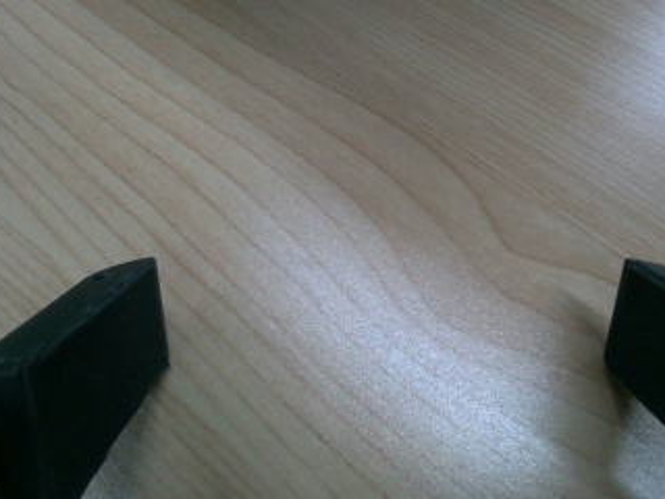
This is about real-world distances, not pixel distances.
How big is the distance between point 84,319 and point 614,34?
165 millimetres

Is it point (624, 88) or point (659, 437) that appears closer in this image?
point (659, 437)

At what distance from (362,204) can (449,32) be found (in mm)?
70

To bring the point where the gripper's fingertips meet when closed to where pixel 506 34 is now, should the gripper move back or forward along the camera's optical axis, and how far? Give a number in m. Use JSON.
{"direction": "forward", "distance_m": 0.029}

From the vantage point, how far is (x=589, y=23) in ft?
0.467

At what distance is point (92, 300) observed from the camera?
0.221 ft

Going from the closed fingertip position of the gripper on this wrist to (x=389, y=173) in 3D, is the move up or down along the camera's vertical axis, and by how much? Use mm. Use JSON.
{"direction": "up", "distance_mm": 27}

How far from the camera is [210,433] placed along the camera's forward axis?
95mm

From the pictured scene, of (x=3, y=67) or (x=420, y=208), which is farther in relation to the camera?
(x=3, y=67)

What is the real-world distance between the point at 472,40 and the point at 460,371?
0.103 metres

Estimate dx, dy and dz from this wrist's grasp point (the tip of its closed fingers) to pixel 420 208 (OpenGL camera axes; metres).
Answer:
(0.011, 0.017, -0.003)

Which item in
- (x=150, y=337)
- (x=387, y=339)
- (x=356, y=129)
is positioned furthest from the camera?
(x=356, y=129)

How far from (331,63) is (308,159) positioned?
0.036 meters

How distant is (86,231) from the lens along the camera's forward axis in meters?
0.115

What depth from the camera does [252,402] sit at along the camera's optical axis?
0.097 m

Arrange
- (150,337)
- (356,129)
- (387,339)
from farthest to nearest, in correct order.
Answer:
(356,129) > (387,339) > (150,337)

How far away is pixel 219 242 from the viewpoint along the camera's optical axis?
11.3 centimetres

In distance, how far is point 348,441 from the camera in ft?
0.306

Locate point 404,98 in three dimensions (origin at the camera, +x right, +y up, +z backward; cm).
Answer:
(2.1, 4.4, -13.1)

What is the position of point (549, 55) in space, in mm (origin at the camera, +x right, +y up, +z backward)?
(67, 60, -137)

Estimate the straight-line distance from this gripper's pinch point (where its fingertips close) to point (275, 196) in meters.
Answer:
0.034

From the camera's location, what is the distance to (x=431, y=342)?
10.1cm

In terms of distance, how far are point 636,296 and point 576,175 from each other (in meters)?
0.051

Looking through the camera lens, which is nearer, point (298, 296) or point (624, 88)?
point (298, 296)

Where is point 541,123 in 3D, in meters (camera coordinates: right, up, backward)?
(0.059, 0.036, -0.126)

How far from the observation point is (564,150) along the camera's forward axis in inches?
4.79

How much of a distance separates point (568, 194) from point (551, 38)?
0.058 m
